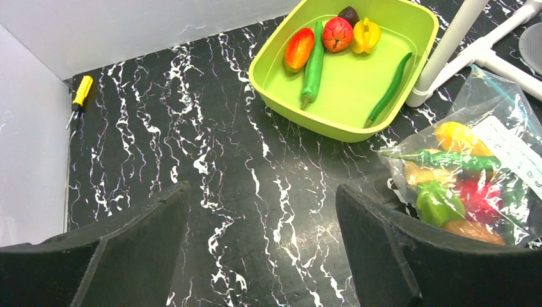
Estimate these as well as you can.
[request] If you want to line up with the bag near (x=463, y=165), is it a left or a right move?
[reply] right
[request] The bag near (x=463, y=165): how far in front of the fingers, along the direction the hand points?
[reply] 151 millimetres
